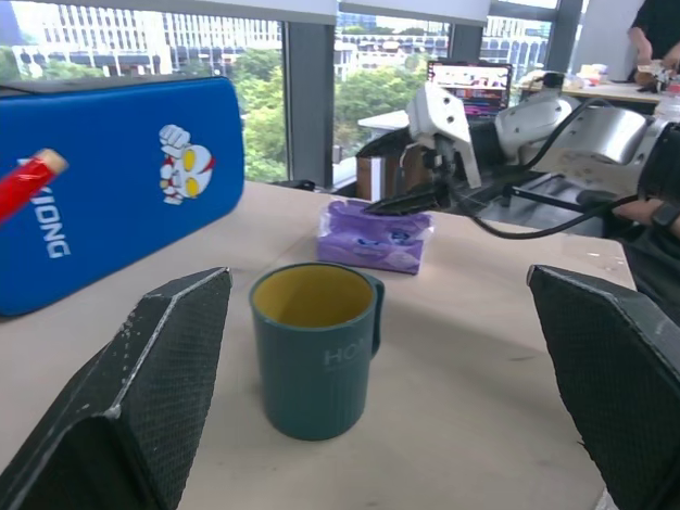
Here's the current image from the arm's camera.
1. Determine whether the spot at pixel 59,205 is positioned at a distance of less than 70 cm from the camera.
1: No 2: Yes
2
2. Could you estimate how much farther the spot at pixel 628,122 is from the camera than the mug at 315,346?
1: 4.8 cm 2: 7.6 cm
2
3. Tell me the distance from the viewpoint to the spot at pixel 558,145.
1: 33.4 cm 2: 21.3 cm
1
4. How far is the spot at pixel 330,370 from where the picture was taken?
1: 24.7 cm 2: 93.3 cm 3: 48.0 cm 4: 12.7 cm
1
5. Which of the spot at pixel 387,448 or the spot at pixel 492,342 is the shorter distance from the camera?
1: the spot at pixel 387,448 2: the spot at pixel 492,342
1
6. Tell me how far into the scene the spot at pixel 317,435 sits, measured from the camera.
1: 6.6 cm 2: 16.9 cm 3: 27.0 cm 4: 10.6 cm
3
